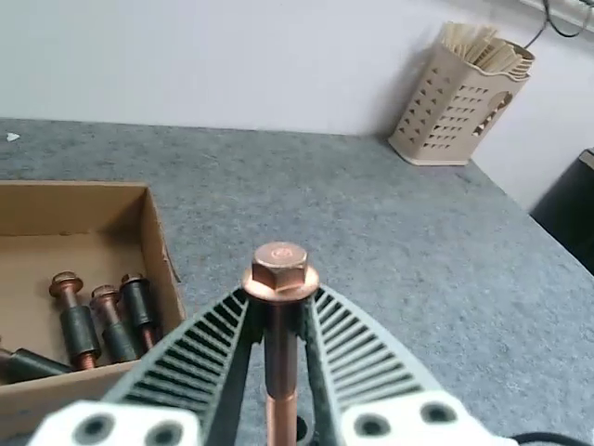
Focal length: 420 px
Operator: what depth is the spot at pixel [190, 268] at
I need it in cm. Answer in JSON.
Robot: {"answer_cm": 35.1}
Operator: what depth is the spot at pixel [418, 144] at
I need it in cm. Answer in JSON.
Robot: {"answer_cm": 64.9}
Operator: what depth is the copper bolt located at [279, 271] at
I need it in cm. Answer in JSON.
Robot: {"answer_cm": 11.2}
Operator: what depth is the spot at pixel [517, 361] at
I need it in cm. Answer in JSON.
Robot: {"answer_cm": 40.5}
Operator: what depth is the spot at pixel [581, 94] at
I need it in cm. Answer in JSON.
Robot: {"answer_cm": 86.0}
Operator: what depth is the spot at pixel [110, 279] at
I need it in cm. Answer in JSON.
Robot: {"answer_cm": 31.4}
